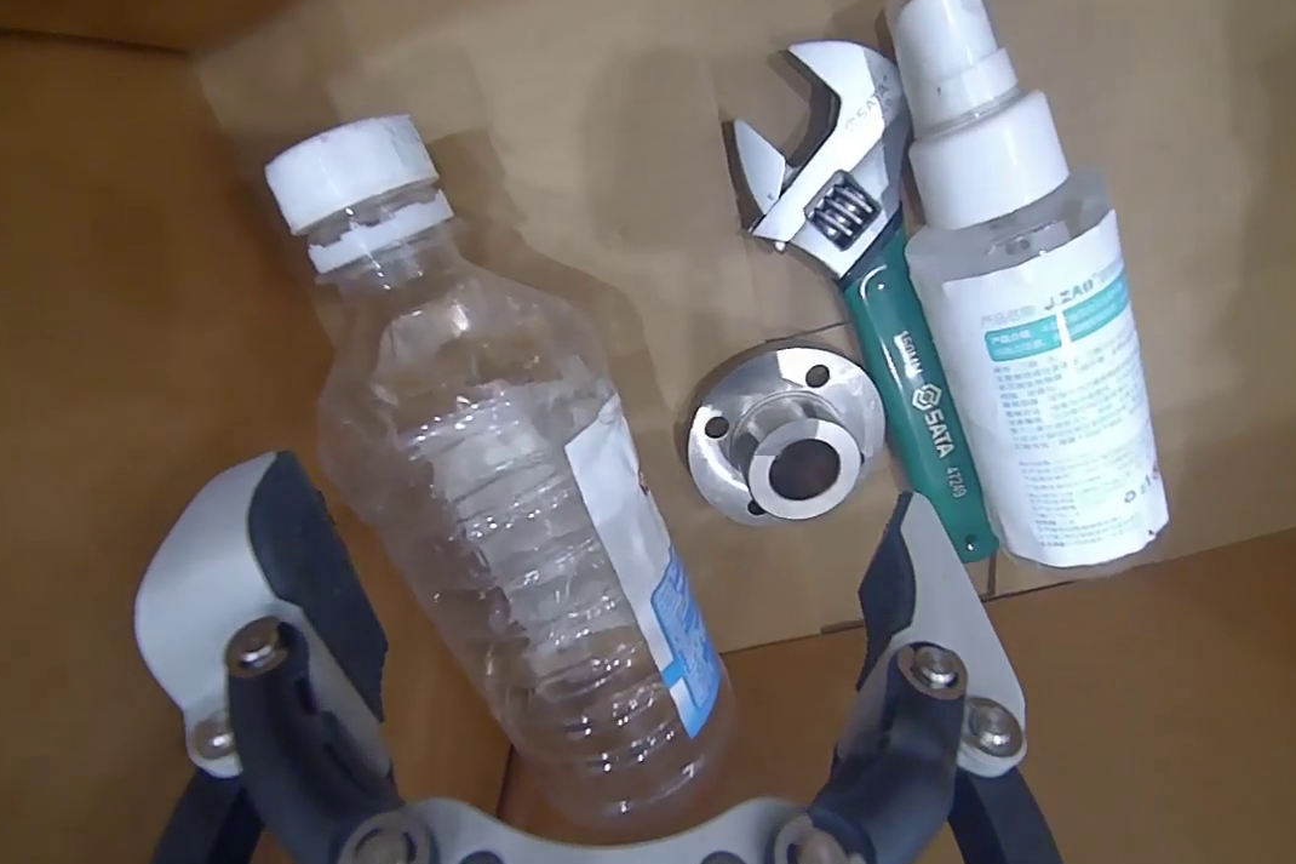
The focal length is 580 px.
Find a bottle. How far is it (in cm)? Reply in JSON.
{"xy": [471, 423], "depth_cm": 10.8}
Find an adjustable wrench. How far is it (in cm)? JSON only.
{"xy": [832, 205], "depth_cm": 13.2}
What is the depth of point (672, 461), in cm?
16.9
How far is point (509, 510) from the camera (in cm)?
11.5
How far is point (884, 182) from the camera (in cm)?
12.9
